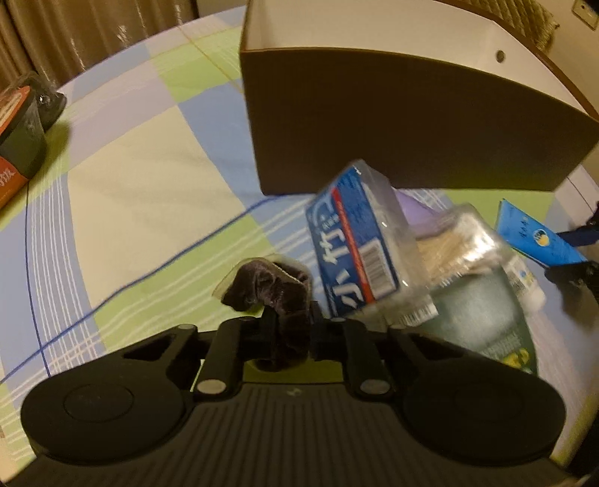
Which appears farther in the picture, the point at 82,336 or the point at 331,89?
the point at 82,336

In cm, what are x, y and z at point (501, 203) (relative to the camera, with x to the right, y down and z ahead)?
(19.3, -3.3, 20.7)

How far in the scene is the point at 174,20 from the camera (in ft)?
3.05

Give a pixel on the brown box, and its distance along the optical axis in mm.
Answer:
[374, 112], 139 mm

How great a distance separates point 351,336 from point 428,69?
129 mm

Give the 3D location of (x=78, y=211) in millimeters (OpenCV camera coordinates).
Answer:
(-201, -25, 202)

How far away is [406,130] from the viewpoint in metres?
0.15

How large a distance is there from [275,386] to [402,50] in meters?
0.42

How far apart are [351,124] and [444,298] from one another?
0.12m

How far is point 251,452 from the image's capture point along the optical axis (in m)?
0.04

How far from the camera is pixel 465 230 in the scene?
139 mm

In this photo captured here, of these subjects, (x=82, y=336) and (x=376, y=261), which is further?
(x=82, y=336)

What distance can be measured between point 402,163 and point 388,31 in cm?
24.9

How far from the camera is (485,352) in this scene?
0.13 m

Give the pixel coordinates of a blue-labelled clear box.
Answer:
(356, 244)

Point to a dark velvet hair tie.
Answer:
[275, 292]

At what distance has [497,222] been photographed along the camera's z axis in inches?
7.86

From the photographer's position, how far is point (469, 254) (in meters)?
0.14

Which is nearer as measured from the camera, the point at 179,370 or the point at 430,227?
the point at 179,370

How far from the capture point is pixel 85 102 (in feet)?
0.93
